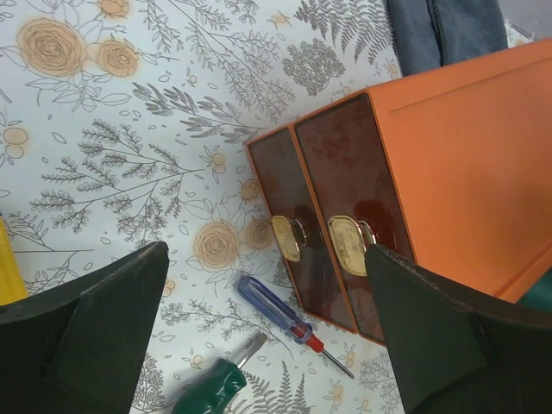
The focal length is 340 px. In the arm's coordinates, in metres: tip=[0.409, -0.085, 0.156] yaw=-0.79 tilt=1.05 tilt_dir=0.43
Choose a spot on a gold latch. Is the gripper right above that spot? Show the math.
Gold latch: at (351, 235)
Where the gripper would land: (181, 244)
Error right in the image ≈ 0.071 m
Error up in the image ≈ 0.007 m
Image right, in the arm's axes = (cos(yaw), sin(yaw)) = (cos(-0.79), sin(-0.79)) = (0.704, -0.710)
Image up, in the arm's axes = (-sin(yaw), cos(yaw)) = (0.710, 0.704)
Move = error right × image right + error up × image up = 0.071 × (0.704, -0.710) + 0.007 × (0.710, 0.704) = (0.055, -0.045) m
Target = tip + move = (0.409, -0.085) + (0.055, -0.045) = (0.464, -0.130) m
Length of the move = √(0.055² + (-0.045)²) = 0.071 m
Lined up (within 0.02 m)? 0.071 ≥ 0.02, so no
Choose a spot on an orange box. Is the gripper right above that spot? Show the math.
Orange box: at (428, 164)
Where the gripper would land: (181, 244)
Error right in the image ≈ 0.093 m
Error up in the image ≈ 0.046 m
Image right, in the arm's axes = (cos(yaw), sin(yaw)) = (cos(-0.79), sin(-0.79)) = (0.704, -0.710)
Image up, in the arm's axes = (-sin(yaw), cos(yaw)) = (0.710, 0.704)
Move = error right × image right + error up × image up = 0.093 × (0.704, -0.710) + 0.046 × (0.710, 0.704) = (0.098, -0.034) m
Target = tip + move = (0.409, -0.085) + (0.098, -0.034) = (0.507, -0.119) m
Length of the move = √(0.098² + (-0.034)²) = 0.104 m
Lined up (within 0.02 m)? 0.104 ≥ 0.02, so no
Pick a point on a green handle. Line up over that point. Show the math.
Green handle: at (210, 394)
Where the gripper would land: (181, 244)
Error right in the image ≈ 0.017 m
Error up in the image ≈ -0.110 m
Image right, in the arm's axes = (cos(yaw), sin(yaw)) = (cos(-0.79), sin(-0.79)) = (0.704, -0.710)
Image up, in the arm's axes = (-sin(yaw), cos(yaw)) = (0.710, 0.704)
Move = error right × image right + error up × image up = 0.017 × (0.704, -0.710) + (-0.110) × (0.710, 0.704) = (-0.066, -0.090) m
Target = tip + move = (0.409, -0.085) + (-0.066, -0.090) = (0.343, -0.175) m
Length of the move = √((-0.066)² + (-0.090)²) = 0.112 m
Lined up already (within 0.02 m)? 0.112 ≥ 0.02, so no
